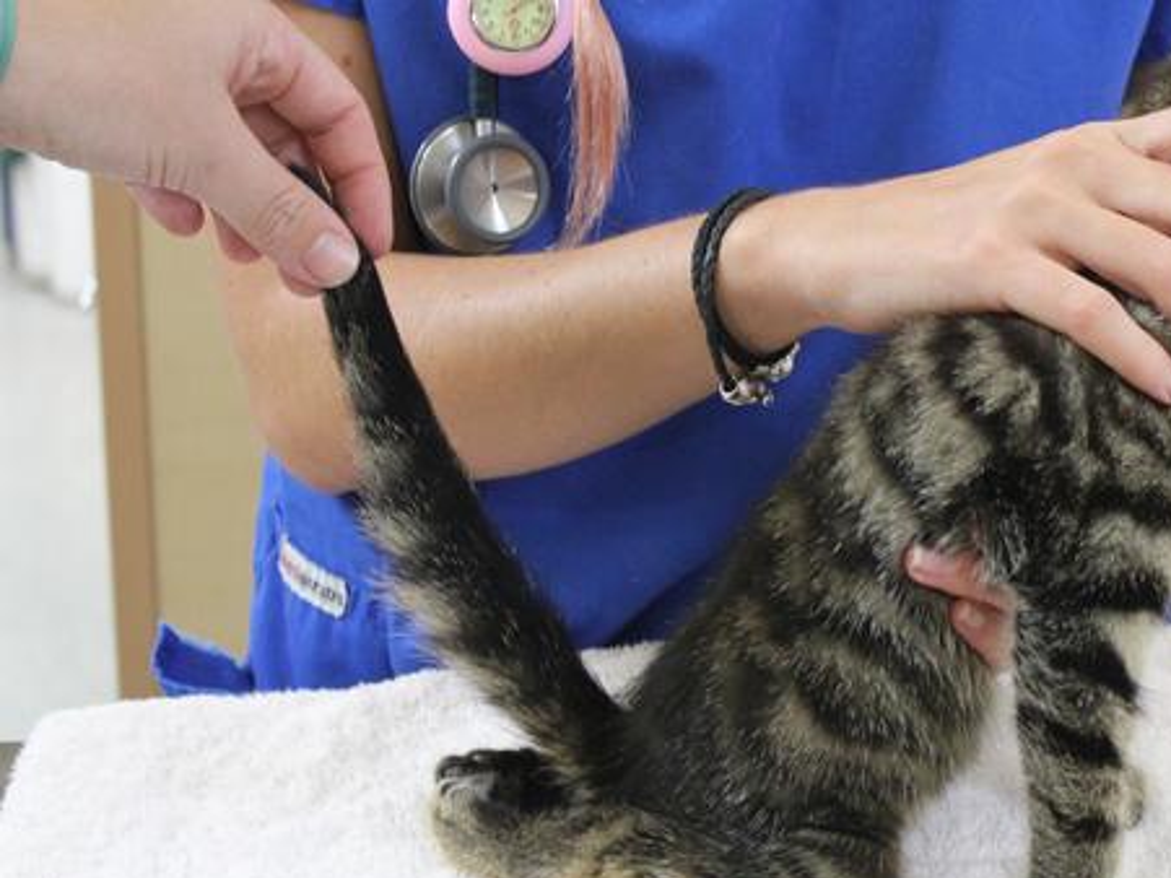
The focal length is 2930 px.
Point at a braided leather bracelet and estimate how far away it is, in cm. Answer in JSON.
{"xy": [723, 344], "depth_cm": 88.0}
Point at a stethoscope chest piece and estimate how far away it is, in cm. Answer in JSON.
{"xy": [479, 185], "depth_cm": 92.0}
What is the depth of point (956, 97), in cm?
99.3
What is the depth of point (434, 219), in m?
0.930
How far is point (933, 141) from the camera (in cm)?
100.0
